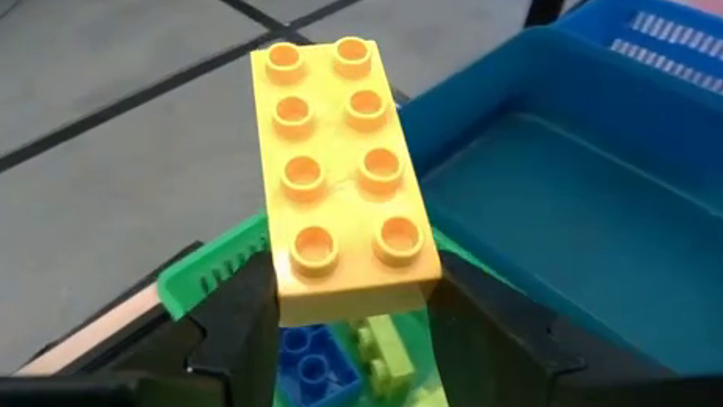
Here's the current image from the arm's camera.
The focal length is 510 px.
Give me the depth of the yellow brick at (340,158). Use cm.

10.6 centimeters or so.

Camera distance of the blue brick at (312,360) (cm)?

22.4 centimeters or so.

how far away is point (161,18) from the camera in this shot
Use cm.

218.7 centimeters.

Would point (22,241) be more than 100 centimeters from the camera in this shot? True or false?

True

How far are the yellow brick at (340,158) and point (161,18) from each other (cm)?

It comes to 241.5 centimeters.

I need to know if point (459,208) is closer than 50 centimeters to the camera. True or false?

True

